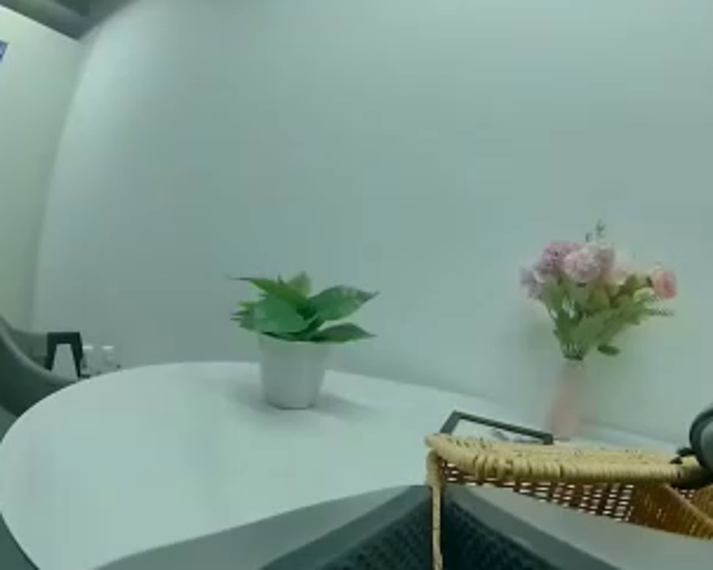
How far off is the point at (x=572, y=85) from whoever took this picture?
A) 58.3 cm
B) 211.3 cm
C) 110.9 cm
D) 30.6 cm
A) 58.3 cm
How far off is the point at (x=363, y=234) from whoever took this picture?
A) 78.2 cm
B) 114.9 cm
A) 78.2 cm
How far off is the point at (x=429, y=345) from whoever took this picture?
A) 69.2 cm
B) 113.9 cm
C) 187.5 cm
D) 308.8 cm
A) 69.2 cm
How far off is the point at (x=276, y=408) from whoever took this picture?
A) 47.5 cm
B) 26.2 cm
A) 47.5 cm
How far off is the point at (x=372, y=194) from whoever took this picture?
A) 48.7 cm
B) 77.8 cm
B) 77.8 cm
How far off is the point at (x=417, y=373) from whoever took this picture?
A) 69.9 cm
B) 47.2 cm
A) 69.9 cm
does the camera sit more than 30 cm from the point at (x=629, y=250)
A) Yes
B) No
A) Yes
